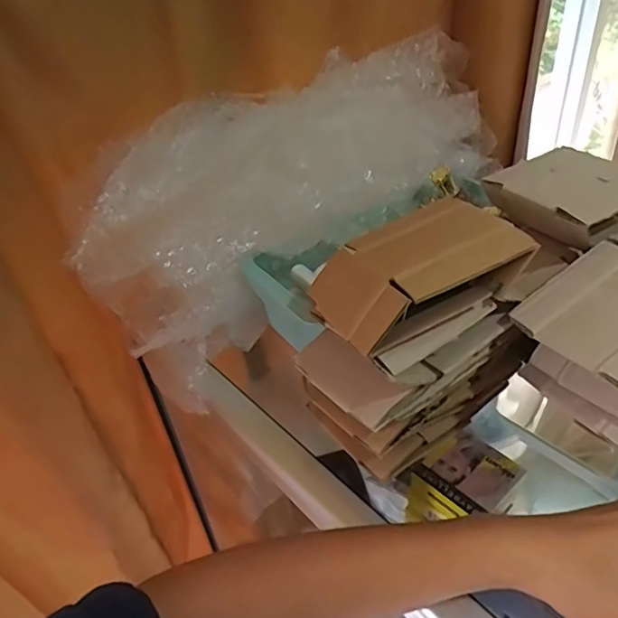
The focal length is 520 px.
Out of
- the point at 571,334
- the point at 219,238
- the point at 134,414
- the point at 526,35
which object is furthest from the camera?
the point at 134,414

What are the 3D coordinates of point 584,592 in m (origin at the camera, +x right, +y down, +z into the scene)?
(0.148, 0.153, 0.279)

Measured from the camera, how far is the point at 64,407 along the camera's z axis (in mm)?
454

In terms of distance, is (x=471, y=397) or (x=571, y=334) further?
(x=471, y=397)

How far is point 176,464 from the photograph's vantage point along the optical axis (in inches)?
29.93

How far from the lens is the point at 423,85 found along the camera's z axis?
0.616m

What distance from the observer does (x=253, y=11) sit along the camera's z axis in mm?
631

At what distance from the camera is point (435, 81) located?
0.617 metres

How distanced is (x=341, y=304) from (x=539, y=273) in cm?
16.5

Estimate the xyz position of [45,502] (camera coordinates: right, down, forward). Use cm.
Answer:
(-24.1, 17.8, 47.4)

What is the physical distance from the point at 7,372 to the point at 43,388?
41 millimetres

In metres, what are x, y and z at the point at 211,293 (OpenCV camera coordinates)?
(-0.090, -0.015, 0.477)

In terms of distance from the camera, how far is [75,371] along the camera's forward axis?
49.5 cm

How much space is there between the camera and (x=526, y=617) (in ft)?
1.338

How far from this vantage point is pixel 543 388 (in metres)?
0.377

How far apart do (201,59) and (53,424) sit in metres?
0.432

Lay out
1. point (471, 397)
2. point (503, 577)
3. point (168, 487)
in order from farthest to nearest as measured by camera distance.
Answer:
point (168, 487), point (471, 397), point (503, 577)

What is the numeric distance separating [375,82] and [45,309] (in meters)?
0.440

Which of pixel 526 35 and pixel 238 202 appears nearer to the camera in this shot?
pixel 238 202

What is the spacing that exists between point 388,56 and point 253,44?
172 mm

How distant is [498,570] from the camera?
0.961 ft

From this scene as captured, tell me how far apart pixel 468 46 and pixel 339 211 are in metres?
0.300
